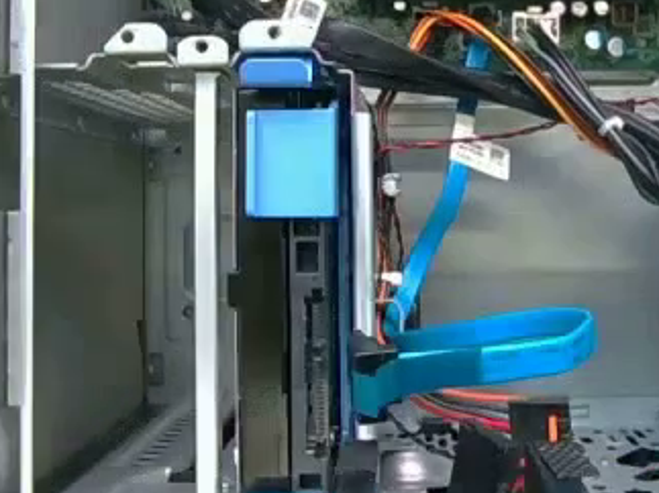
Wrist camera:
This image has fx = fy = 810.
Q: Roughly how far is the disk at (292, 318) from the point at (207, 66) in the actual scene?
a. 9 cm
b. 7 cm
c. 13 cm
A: b
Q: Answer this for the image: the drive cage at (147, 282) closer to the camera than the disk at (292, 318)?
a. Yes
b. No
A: b
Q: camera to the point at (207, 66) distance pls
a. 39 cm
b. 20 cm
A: b
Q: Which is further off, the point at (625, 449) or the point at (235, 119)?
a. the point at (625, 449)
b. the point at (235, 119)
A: a
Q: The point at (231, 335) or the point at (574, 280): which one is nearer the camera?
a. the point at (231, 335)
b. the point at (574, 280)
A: a
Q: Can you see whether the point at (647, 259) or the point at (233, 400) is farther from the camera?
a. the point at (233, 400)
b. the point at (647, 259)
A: b
